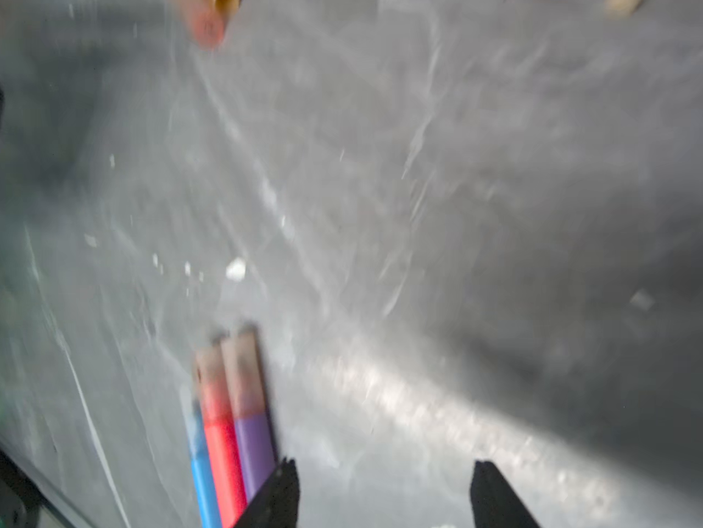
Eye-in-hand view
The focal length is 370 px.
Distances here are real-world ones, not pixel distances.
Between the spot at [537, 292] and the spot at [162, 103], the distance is 8.7 inches.
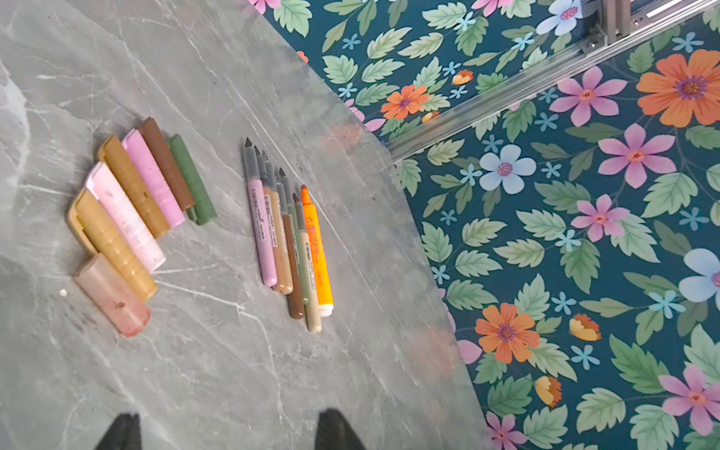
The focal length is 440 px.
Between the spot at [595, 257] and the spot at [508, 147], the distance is 8.7 inches.
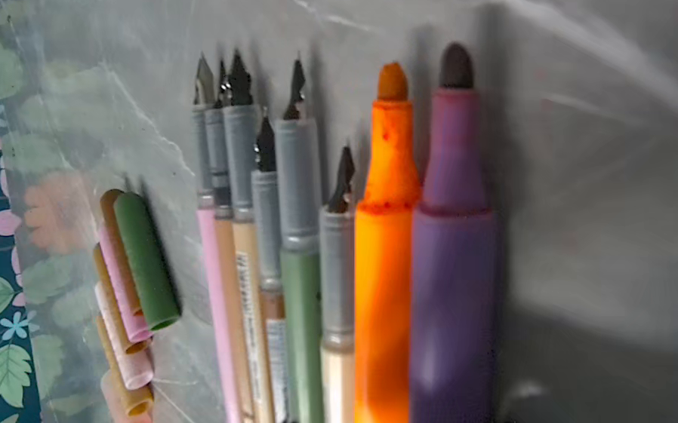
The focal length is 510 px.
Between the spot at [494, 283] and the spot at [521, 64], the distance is 1.5 inches.
